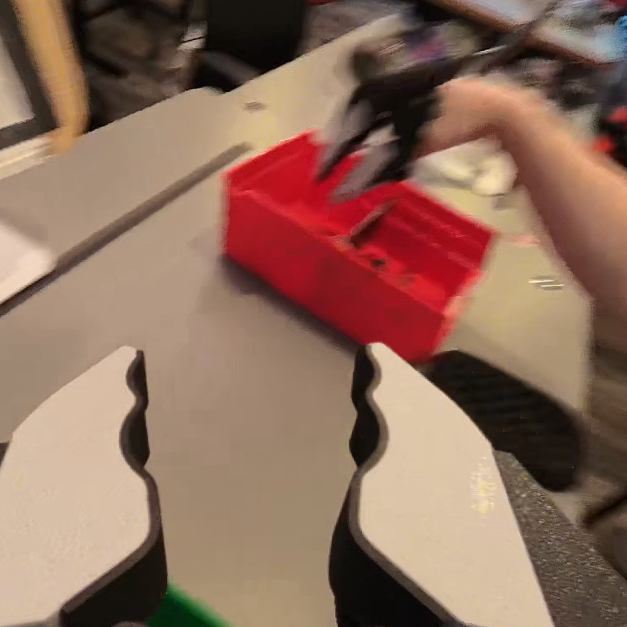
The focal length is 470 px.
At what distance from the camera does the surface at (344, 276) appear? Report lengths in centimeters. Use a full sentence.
The distance between the lens and the surface at (344, 276) is 51.8cm.

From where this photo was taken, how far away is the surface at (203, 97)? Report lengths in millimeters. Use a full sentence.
The distance from the camera to the surface at (203, 97) is 902mm.

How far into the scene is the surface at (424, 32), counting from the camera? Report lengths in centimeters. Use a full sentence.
Seen from the camera, the surface at (424, 32) lies at a depth of 45.0cm.

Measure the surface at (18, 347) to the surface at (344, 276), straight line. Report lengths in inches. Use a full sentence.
A string stretched from the surface at (18, 347) to the surface at (344, 276) would measure 12.9in.

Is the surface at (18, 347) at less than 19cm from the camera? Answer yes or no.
no

